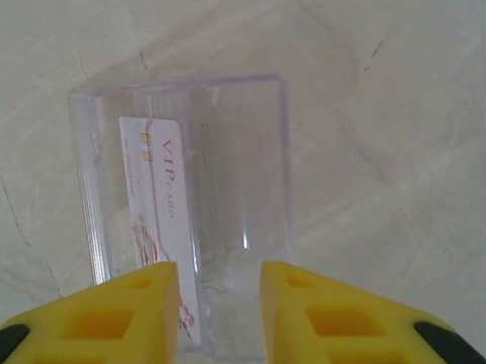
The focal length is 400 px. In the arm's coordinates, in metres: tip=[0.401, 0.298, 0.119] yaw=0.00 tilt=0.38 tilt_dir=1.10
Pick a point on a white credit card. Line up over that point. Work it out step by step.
White credit card: pixel (147, 195)
Spot straight below the gripper: (191, 211)
Offset right in the image ~ -0.016 m
Offset up in the image ~ -0.002 m
Image right, in the arm's axes = (cos(yaw), sin(yaw)) = (cos(0.00), sin(0.00)) = (1.000, 0.000)
Image up, in the arm's axes = (-sin(yaw), cos(yaw)) = (0.000, 1.000)
Move = offset right * image right + offset up * image up = -0.016 * (1.000, 0.000) + (-0.002) * (0.000, 1.000) = (-0.016, -0.002) m
New position = tip + move = (0.401, 0.298) + (-0.016, -0.002) = (0.385, 0.296) m
Distance to move = sqrt((-0.016)**2 + (-0.002)**2) = 0.016 m
Lined up before the move (within 0.02 m)? 0.016 < 0.02, so yes
